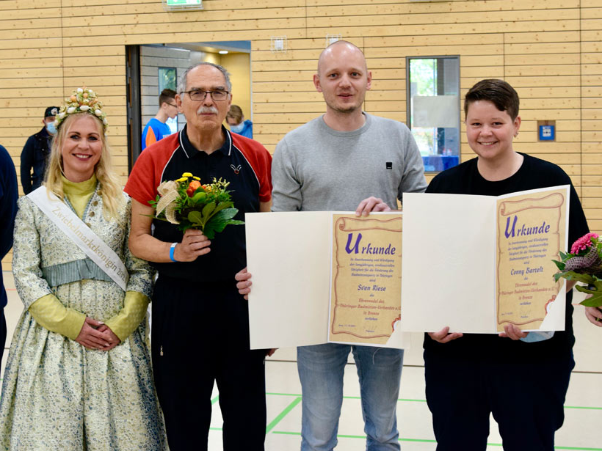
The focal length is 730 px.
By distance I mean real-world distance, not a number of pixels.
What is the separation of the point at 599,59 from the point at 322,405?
23.3 feet

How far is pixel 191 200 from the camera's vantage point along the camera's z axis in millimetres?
2324

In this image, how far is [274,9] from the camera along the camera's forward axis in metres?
9.07

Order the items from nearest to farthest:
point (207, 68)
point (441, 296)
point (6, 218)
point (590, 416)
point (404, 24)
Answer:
1. point (441, 296)
2. point (207, 68)
3. point (6, 218)
4. point (590, 416)
5. point (404, 24)

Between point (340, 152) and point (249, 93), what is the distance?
11891 mm

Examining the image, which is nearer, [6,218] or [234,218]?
[234,218]

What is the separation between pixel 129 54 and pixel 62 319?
24.8 feet

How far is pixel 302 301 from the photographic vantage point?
98.1 inches

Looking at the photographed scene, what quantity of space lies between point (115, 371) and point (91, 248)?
46cm

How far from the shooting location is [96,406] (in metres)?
2.64

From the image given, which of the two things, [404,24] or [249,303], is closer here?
[249,303]

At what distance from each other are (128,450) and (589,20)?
301 inches

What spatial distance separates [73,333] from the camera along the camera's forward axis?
8.58ft

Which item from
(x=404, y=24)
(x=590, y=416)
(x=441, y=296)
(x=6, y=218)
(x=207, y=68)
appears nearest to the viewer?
(x=441, y=296)

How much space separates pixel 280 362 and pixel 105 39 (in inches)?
232

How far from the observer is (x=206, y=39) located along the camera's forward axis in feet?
30.4

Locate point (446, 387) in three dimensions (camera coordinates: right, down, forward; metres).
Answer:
(0.45, 0.50, 2.25)

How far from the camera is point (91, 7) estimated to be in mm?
9503

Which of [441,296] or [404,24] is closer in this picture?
[441,296]

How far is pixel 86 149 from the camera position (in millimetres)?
2692

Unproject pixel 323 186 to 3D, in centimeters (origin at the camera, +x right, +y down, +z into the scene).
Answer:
(8, -14, 266)

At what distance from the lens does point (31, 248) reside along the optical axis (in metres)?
2.66

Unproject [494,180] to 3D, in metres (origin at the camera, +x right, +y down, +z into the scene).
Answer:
(0.59, -0.14, 2.22)
